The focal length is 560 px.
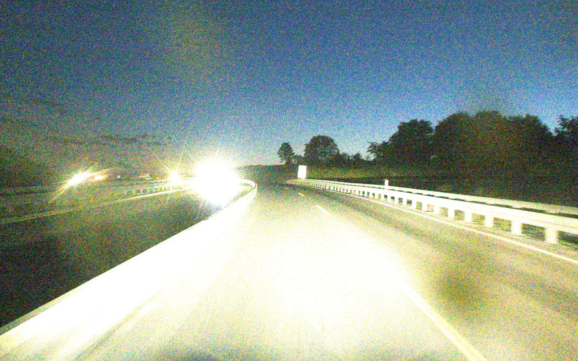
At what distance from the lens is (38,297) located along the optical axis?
22.8 ft

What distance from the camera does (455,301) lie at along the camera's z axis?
22.6ft

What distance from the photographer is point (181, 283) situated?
7857 mm

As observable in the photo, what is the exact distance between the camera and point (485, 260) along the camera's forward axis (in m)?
10.2

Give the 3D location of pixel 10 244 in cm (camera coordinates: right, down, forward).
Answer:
(-583, 128, 1204)

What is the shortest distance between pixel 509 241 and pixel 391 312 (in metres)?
8.00

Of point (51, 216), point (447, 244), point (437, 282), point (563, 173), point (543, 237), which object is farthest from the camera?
point (563, 173)

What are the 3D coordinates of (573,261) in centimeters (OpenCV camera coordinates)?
(528, 144, 1024)

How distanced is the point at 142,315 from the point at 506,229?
13.0 meters

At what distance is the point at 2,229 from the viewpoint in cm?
1542

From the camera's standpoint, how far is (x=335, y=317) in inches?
238

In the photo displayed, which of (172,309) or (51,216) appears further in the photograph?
(51,216)

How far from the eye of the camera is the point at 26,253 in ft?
35.1

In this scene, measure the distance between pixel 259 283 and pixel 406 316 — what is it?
2.46 metres

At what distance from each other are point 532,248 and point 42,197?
16178 mm

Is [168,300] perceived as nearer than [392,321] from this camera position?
No

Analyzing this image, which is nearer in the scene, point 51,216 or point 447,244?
point 447,244

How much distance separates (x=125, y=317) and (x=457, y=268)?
19.0 ft

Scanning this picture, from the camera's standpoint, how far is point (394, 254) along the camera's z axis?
10964 mm

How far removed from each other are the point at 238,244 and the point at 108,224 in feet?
20.1

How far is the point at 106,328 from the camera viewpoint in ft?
16.9

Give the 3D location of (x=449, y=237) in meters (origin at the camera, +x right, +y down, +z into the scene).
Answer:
(4.04, 1.38, 14.01)

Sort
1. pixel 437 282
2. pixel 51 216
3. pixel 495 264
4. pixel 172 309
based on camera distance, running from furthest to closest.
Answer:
pixel 51 216 > pixel 495 264 > pixel 437 282 > pixel 172 309
